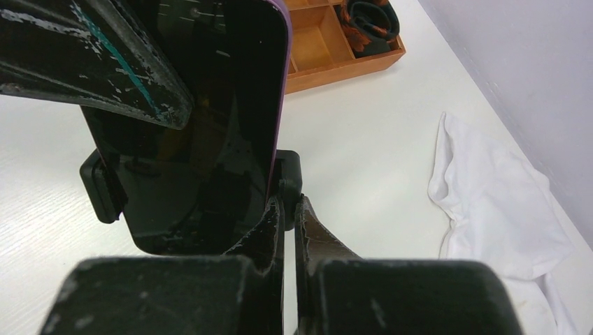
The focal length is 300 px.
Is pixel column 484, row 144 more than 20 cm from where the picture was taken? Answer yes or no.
Yes

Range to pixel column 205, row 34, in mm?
It's roughly 90 mm from the lens.

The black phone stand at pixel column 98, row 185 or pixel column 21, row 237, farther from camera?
The more distant is pixel column 21, row 237.

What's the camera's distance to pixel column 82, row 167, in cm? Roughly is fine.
The camera is 12 cm from pixel column 82, row 167.

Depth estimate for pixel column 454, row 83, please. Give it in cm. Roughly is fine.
50 cm.

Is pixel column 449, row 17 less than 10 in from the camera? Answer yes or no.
No

